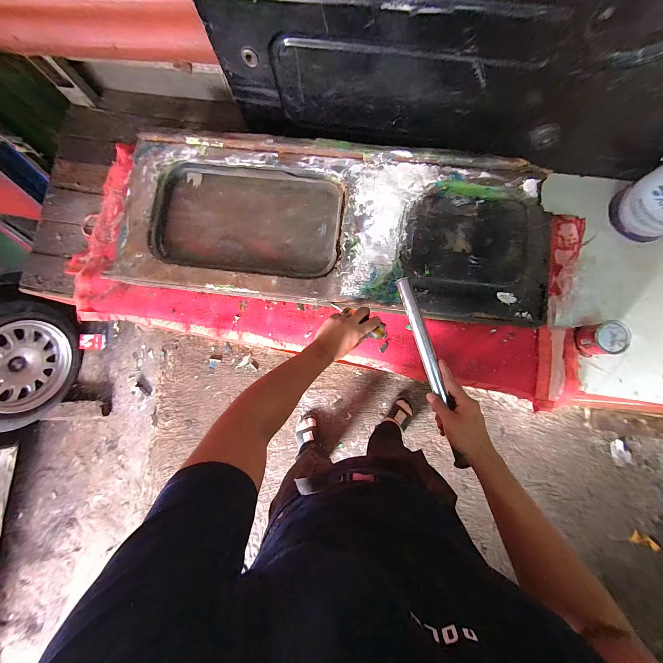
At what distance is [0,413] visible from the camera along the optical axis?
1169 mm

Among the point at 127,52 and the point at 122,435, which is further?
the point at 122,435

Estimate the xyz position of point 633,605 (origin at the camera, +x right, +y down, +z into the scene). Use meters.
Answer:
(1.268, 1.151, 1.190)

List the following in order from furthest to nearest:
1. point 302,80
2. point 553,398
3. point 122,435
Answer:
point 122,435 → point 553,398 → point 302,80

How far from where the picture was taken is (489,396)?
1.295m

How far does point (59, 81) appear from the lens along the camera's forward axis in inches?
29.90

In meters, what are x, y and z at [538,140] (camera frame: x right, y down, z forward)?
(0.467, -0.432, 0.640)

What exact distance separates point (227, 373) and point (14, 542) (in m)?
1.305

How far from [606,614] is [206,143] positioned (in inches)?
41.54

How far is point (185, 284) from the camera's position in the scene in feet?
2.191

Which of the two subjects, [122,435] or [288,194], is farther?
[122,435]

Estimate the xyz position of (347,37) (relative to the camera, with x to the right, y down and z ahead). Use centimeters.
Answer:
(2.8, -52.8, 50.9)

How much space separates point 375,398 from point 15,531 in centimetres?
185.2

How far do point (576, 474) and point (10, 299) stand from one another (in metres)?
2.488

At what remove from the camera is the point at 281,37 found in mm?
525

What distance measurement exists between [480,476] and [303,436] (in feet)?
3.077

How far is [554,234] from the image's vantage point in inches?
26.35

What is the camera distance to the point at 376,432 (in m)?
1.173

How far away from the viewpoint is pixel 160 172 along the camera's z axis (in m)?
0.690

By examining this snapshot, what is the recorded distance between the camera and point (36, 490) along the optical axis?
138.2cm

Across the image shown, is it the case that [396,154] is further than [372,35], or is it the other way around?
[396,154]

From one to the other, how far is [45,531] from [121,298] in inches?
60.00

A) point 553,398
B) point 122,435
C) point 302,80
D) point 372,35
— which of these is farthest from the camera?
point 122,435
